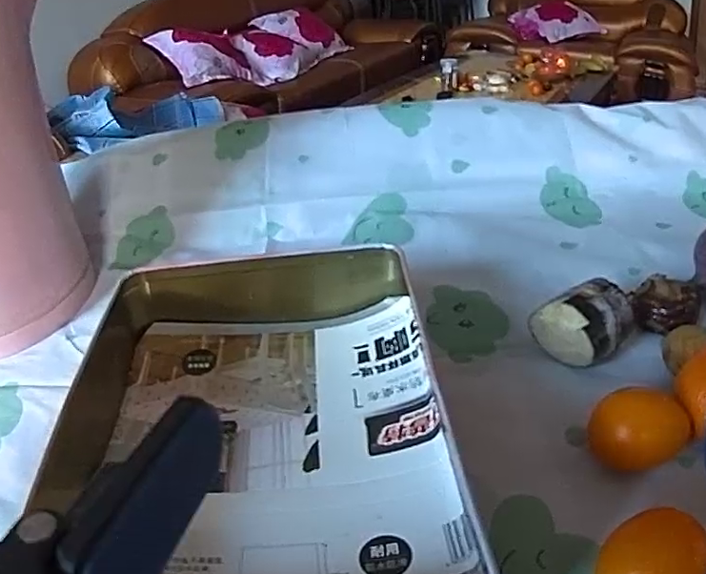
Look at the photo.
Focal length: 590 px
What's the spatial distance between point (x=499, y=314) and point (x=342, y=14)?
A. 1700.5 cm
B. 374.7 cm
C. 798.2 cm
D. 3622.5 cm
B
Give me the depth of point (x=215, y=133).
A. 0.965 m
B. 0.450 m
B
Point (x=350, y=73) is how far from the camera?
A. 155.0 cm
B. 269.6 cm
B
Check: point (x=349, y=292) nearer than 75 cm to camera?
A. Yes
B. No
A
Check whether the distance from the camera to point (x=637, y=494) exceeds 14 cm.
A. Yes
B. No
A
